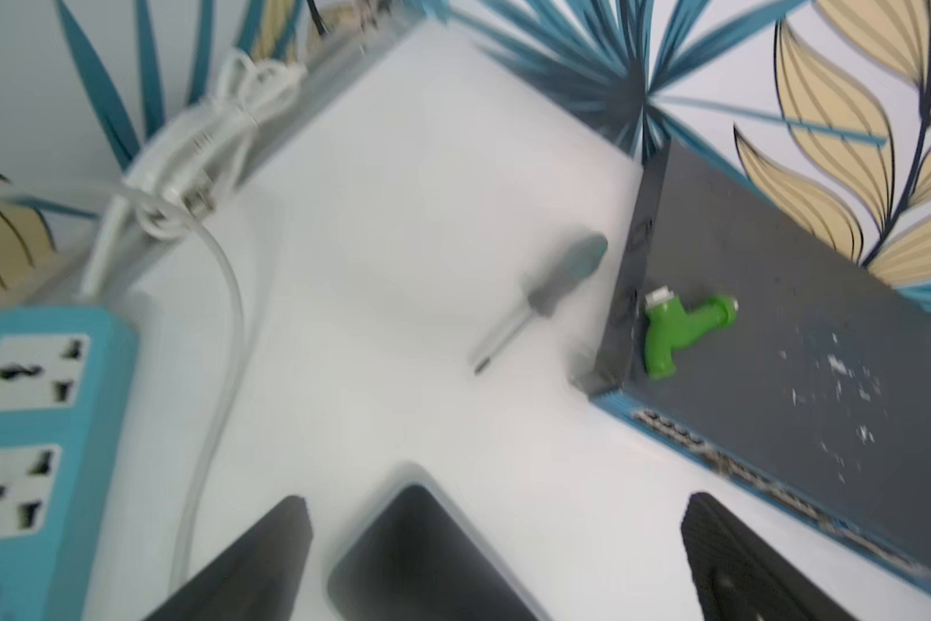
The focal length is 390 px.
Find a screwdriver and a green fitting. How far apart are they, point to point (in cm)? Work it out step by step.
Screwdriver: at (578, 263), depth ≈ 32.8 cm
Green fitting: at (678, 326), depth ≈ 28.9 cm
Difference across the image ≈ 8.1 cm
Depth difference = 32.8 − 28.9 = 3.9 cm
Distance = √(difference across the image² + depth difference²) = √(8.1² + 3.9²) = 9.0 cm
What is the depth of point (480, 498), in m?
0.257
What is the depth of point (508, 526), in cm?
25.6
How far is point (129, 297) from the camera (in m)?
0.232
